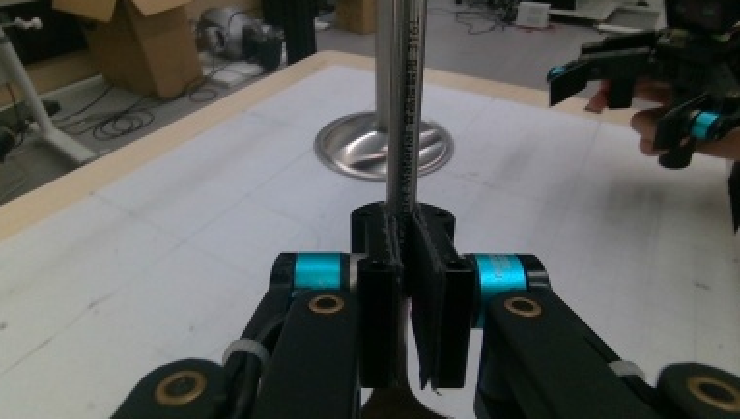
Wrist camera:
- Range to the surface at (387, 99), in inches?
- 16.8 inches
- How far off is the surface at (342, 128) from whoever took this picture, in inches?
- 18.5 inches
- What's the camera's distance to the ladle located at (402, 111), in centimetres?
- 9.0 centimetres
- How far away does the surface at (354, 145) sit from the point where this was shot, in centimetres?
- 44.3 centimetres
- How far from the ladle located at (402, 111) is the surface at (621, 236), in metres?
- 0.321 metres
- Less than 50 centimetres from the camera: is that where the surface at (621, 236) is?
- yep
